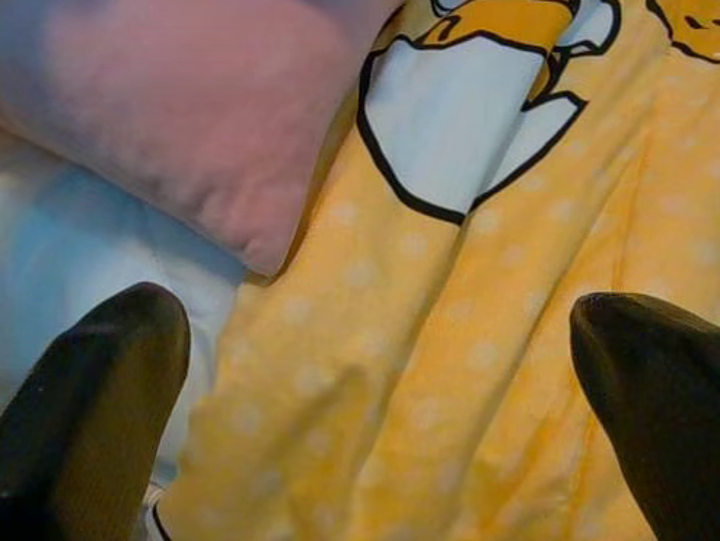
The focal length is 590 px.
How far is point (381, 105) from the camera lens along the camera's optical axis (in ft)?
0.955

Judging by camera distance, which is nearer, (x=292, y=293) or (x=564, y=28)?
(x=292, y=293)

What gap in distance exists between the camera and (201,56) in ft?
0.762

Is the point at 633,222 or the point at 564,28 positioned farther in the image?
the point at 564,28

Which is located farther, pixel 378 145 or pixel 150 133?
pixel 378 145

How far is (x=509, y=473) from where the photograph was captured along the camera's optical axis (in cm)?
22.4

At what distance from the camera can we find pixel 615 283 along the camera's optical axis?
0.247 m

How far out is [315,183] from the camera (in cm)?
26.4

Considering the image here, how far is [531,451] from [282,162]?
0.150 meters

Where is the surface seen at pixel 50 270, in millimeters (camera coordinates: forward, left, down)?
(282, 152, 0)

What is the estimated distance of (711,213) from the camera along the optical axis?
26.3 centimetres

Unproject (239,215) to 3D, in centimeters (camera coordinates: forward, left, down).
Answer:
(24.1, 5.0, -2.3)

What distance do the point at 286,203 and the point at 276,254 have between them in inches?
0.86

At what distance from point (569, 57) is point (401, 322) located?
0.203 metres

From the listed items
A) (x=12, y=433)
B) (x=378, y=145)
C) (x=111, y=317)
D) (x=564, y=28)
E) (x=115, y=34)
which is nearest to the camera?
(x=12, y=433)

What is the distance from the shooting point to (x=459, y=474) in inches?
8.90

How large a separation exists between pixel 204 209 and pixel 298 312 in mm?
58

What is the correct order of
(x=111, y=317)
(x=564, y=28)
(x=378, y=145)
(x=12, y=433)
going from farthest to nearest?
(x=564, y=28) → (x=378, y=145) → (x=111, y=317) → (x=12, y=433)

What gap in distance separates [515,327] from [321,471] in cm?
9.6

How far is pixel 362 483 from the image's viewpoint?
0.231m

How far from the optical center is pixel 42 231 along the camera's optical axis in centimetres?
28.9

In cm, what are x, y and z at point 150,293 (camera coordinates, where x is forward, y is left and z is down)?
(9.5, 3.4, 0.4)

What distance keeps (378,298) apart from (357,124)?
0.295 feet
